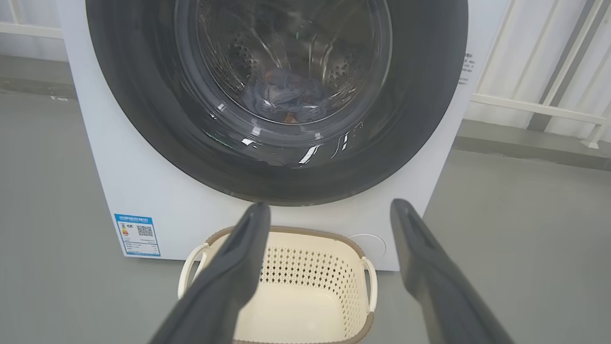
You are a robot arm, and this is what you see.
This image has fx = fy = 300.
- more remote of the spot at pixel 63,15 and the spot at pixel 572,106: The spot at pixel 572,106.
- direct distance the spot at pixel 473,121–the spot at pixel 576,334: 1.109 m.
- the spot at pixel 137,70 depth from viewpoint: 0.388 m.
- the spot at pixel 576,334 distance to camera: 0.566 m.
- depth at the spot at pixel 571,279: 0.695 m.
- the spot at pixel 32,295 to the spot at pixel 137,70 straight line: 0.461 m.
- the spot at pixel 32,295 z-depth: 0.556 m.
